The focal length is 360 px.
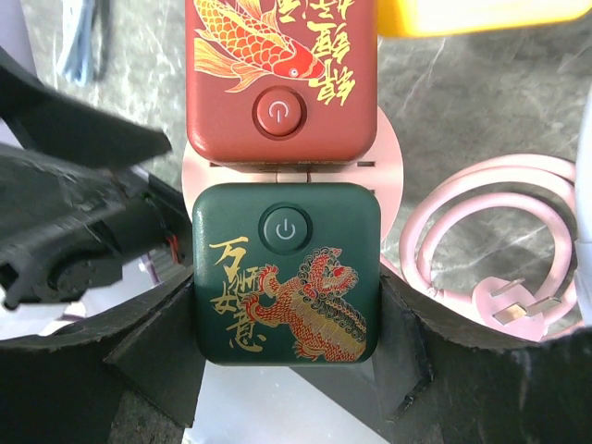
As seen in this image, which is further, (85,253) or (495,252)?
(85,253)

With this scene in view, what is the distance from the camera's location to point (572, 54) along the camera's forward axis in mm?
159

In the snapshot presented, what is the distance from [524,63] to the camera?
16.9 cm

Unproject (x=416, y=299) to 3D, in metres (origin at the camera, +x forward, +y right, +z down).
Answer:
(0.100, 0.031, 0.022)

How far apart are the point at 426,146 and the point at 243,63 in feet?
0.459

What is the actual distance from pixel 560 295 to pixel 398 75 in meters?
0.146

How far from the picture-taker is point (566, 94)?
6.50 inches

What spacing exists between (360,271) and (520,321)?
12.5 cm

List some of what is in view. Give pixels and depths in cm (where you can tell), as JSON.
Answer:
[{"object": "round pink disc", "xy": [393, 177], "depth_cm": 13.7}, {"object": "coiled pink cable", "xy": [491, 241]}]

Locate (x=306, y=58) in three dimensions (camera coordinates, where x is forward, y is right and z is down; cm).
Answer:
(10.1, 0.1, -4.5)

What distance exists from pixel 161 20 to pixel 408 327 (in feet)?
1.039

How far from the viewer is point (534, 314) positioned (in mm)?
183

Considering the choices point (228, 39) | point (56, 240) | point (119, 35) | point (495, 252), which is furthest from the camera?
point (119, 35)

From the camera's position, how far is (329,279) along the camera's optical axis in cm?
11.1

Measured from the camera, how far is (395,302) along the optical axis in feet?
0.316

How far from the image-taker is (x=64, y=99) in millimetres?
201

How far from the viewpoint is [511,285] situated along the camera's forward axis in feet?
0.635

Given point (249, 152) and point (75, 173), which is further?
point (75, 173)
